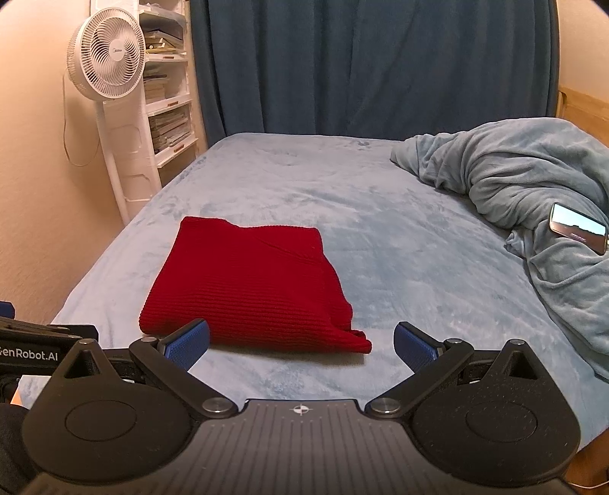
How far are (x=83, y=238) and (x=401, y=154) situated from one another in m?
1.293

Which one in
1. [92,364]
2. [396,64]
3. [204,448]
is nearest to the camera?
[204,448]

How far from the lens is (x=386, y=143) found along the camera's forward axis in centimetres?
123.4

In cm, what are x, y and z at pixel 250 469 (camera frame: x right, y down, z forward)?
(-0.9, 3.7, 3.9)

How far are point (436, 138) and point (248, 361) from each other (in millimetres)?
943

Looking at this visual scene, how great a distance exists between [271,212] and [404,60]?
106.0cm

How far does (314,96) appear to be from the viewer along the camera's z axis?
4.069ft

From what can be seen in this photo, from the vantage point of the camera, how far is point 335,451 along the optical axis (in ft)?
0.145

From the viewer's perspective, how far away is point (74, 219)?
2.708ft

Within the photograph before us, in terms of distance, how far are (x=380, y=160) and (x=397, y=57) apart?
22.40 inches

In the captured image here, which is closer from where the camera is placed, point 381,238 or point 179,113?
point 381,238

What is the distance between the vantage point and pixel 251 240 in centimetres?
45.0

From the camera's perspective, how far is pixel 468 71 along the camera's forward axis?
1.028 m

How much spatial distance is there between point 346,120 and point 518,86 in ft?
3.386

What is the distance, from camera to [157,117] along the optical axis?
40.04 inches

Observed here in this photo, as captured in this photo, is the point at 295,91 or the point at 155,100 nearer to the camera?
the point at 155,100

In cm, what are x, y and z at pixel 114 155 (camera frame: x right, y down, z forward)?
(-79.0, -42.3, 95.5)

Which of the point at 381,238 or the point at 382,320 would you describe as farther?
the point at 381,238

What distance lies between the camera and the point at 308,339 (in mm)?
340

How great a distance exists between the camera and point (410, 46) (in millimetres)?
1018

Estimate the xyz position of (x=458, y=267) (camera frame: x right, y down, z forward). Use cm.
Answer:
(31.9, 2.2, 52.6)

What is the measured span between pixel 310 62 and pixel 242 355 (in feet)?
4.288

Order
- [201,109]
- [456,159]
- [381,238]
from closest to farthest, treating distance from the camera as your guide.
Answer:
1. [381,238]
2. [456,159]
3. [201,109]
